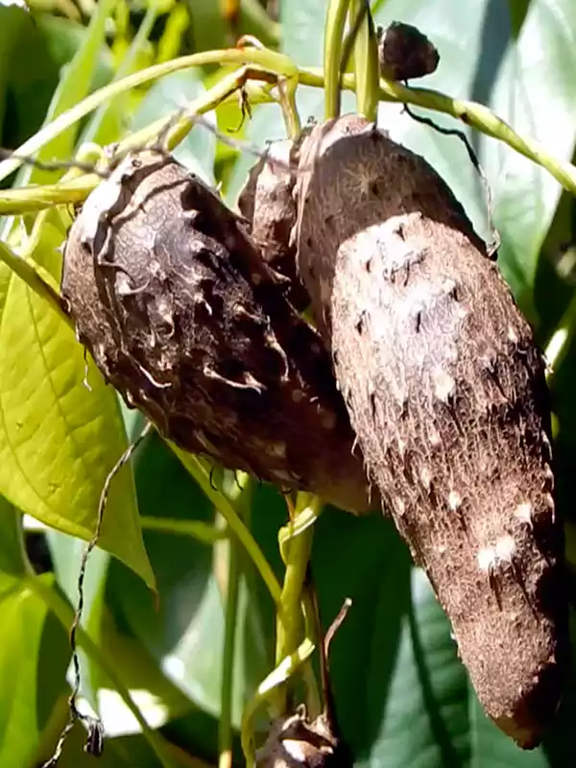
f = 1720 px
What distance is the green vine stem seen at (231, 520) from the camera at in centimeters? -> Around 38 cm
Is distance camera to the point at (244, 324) smaller than 21 cm? Reply YES or NO. -> NO
Estimate, in the real 3D scene, the distance from the point at (172, 650) to the green vine stem seen at (231, 520). I need it in centimeters. -> Around 7 cm
How far is the point at (188, 344) from where the picture was taken in centimeters? -> Around 31 cm
From where this photo was taken, how far away is the point at (172, 650) in centimeters? -> Around 43 cm
Depth to the point at (184, 362), please. I need it in centimeters. -> Around 31 cm
